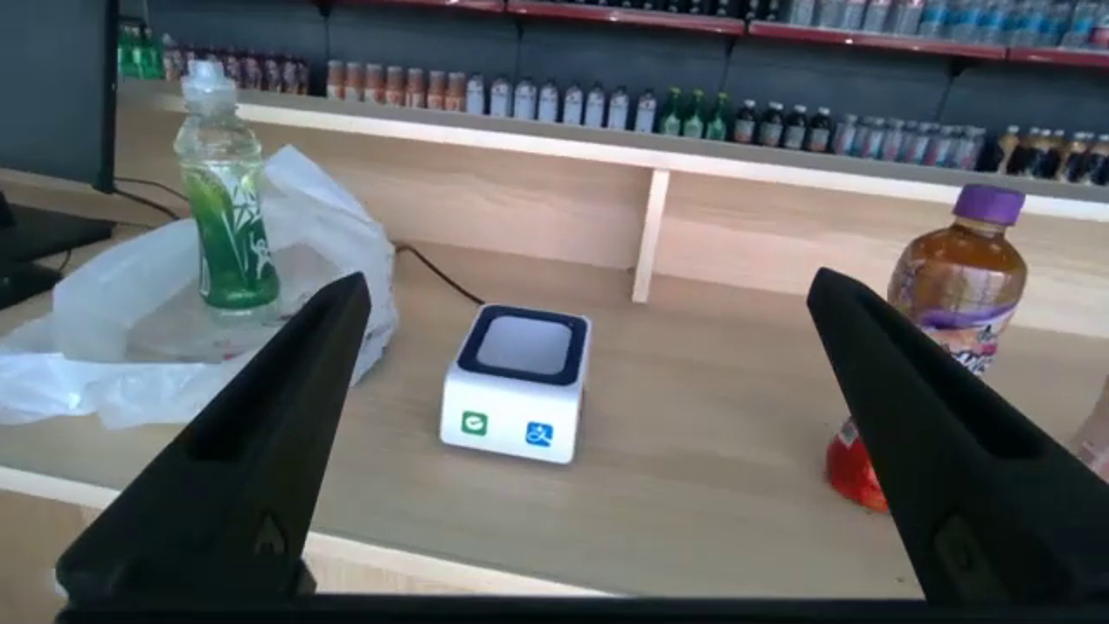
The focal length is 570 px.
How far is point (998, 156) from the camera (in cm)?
180.6
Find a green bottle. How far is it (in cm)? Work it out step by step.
Location: (226, 217)
Opposite edges: (202, 60), (247, 316)
Size in the image = sqrt((247 - 202)^2 + (316 - 60)^2) = 260 px
True size ≈ 21.0 cm
Depth = focal length * true size / size in the image = 570 * 21.0 / 260 = 46.0 cm
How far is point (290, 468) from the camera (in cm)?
8.2
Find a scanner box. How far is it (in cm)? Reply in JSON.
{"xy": [515, 383], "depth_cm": 34.8}
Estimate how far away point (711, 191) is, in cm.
63.7
